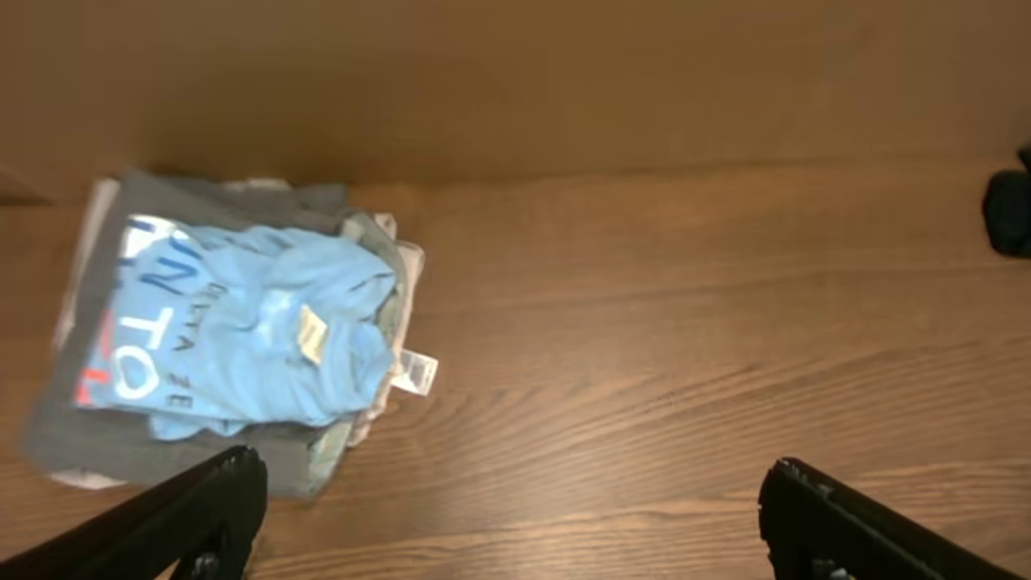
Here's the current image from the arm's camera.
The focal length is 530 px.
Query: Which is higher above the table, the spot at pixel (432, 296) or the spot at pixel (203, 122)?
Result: spot at pixel (203, 122)
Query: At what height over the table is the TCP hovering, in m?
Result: 0.405
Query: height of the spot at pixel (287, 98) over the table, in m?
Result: 0.145
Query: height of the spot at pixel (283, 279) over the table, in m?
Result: 0.121
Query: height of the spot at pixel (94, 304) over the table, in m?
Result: 0.090
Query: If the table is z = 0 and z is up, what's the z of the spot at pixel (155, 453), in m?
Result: 0.090
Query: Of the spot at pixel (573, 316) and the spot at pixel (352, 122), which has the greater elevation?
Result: spot at pixel (352, 122)
